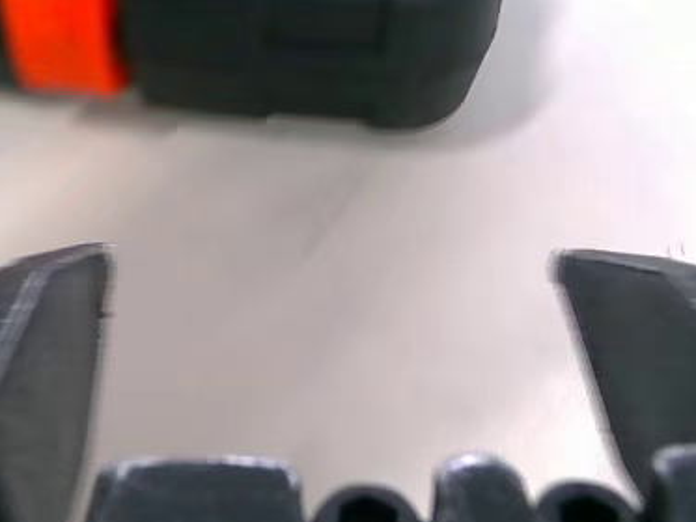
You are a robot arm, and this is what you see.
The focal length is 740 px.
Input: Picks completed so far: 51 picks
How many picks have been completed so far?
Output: 51 picks
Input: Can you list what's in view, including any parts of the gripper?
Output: Dark object with orange part, dark gripper jaws, pale surface
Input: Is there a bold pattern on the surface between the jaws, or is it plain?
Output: It is plain, with only soft shading and faint streaks.
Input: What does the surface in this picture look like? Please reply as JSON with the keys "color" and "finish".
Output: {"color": "pale whitish grey", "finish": "smooth"}
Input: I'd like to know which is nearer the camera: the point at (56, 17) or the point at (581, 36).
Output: the point at (56, 17)
